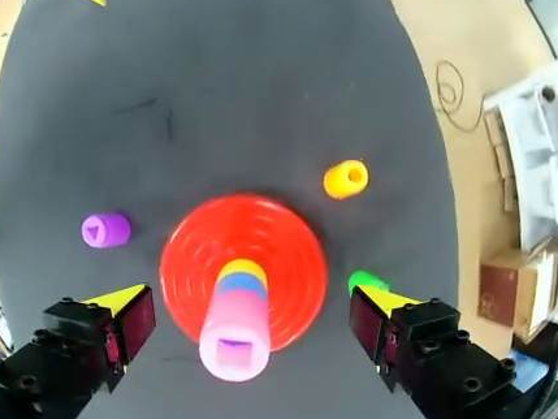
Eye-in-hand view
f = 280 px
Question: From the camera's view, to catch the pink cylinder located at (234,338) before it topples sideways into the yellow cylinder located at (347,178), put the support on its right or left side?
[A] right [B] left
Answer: [A] right

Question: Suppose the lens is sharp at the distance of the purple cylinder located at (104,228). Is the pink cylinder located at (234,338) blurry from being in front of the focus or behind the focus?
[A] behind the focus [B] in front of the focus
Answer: [B] in front of the focus

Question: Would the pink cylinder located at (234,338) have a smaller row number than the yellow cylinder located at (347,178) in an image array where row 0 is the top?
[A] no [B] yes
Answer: [A] no

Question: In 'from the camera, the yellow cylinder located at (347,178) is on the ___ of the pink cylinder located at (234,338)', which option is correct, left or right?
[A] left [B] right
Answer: [B] right

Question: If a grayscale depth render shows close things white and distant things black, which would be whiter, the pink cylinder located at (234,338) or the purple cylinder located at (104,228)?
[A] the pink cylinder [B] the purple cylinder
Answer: [A] the pink cylinder

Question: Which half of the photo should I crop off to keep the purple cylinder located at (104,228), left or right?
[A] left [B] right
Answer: [B] right

